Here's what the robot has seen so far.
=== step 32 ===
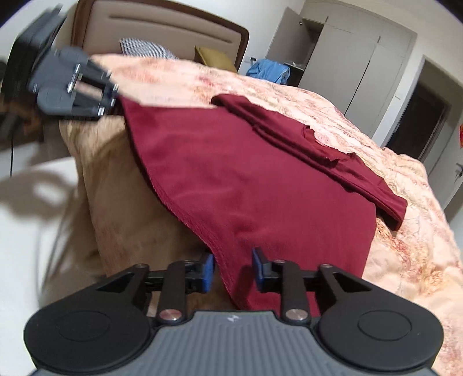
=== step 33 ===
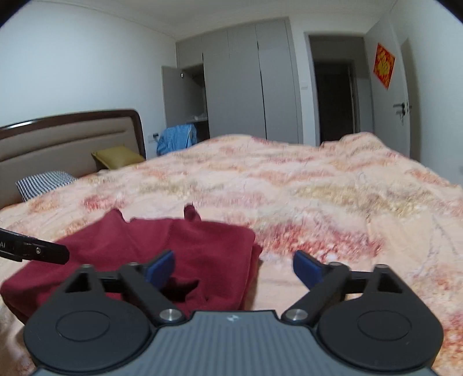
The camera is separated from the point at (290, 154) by 1.10 meters.
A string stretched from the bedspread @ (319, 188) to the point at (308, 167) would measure 0.26 meters.
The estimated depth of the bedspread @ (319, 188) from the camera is 0.48 meters.
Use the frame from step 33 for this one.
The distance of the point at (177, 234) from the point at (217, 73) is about 3.05 meters.
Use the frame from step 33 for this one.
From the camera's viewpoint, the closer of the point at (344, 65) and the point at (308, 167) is the point at (308, 167).
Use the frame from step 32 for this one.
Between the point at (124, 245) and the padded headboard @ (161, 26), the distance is 1.87 meters.
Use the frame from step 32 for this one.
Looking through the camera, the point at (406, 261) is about 0.25 meters away.
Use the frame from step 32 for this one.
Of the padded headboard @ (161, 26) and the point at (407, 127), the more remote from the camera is the point at (407, 127).
